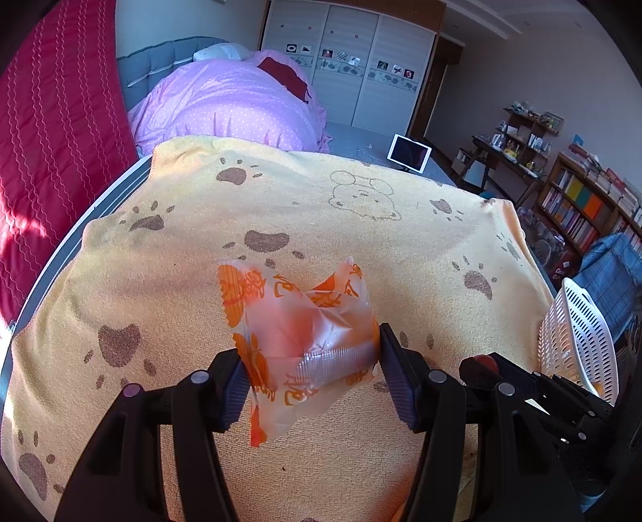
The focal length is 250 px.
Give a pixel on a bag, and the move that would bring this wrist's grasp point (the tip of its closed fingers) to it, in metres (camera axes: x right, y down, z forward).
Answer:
(301, 333), offset (-0.006, -0.009, -0.040)

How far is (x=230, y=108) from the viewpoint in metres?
0.724

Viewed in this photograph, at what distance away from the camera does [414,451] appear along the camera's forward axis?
12.7 centimetres

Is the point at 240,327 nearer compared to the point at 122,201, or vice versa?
the point at 240,327

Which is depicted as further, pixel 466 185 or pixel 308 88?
pixel 466 185

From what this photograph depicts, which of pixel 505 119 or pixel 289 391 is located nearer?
pixel 289 391

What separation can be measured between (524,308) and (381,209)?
24.4 centimetres

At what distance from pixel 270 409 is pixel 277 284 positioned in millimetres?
54

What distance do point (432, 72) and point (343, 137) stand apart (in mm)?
4267

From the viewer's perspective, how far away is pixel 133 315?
153 mm

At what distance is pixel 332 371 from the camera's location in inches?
3.72

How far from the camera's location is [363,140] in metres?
1.827

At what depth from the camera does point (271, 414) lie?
0.090m

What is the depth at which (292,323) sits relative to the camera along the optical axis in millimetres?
91

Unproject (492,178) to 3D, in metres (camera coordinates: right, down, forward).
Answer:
(2.277, -1.131, 2.518)

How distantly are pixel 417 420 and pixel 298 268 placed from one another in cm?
16.1

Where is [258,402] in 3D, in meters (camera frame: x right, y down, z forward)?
(-0.026, 0.059, 0.092)

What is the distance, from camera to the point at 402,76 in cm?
260.4
